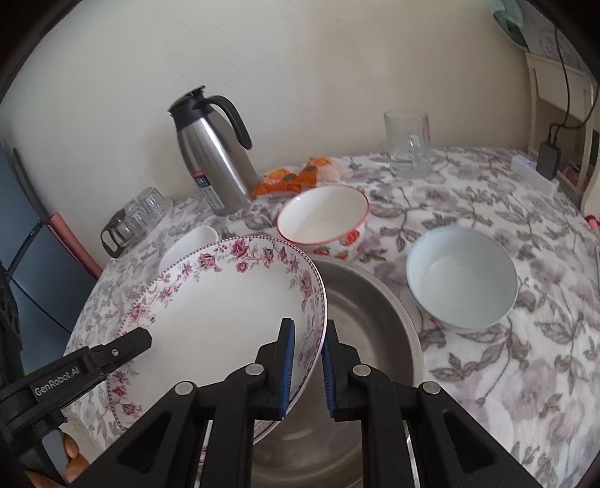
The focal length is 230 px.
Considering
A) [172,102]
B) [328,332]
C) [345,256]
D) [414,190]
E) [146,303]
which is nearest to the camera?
[328,332]

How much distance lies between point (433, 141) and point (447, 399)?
22.60 inches

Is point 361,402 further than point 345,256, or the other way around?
point 345,256

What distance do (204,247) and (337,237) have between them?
132 millimetres

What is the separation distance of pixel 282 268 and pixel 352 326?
82 mm

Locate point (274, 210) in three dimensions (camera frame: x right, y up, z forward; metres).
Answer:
(-0.051, 0.093, 0.388)

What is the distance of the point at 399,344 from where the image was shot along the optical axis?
0.491 ft

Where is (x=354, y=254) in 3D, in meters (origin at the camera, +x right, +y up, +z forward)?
(0.064, 0.013, 0.288)

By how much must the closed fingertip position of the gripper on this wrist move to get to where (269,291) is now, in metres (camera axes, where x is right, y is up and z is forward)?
(-0.028, 0.016, 0.044)

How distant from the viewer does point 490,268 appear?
0.176 m

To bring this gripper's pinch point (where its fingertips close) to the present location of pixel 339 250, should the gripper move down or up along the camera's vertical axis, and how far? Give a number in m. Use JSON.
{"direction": "up", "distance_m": 0.052}

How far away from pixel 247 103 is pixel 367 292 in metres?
0.517

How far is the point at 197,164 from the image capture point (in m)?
0.389

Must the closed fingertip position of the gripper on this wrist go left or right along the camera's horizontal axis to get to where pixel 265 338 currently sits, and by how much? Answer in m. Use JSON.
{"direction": "left", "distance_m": 0.028}

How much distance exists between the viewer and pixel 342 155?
520 millimetres

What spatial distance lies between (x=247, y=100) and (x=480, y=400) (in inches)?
26.09

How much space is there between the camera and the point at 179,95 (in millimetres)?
416

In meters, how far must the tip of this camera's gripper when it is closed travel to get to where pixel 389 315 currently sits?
0.074

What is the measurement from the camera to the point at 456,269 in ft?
0.661

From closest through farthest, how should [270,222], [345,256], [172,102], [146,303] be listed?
[146,303] → [345,256] → [270,222] → [172,102]

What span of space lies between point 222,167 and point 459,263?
1.394 feet

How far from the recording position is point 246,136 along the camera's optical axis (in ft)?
1.191

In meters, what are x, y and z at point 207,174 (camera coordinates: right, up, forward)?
(-0.189, 0.177, 0.400)

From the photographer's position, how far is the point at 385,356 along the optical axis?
0.165 metres

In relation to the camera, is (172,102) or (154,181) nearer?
(172,102)

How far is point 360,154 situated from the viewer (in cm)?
47.3

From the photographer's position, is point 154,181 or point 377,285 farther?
point 154,181
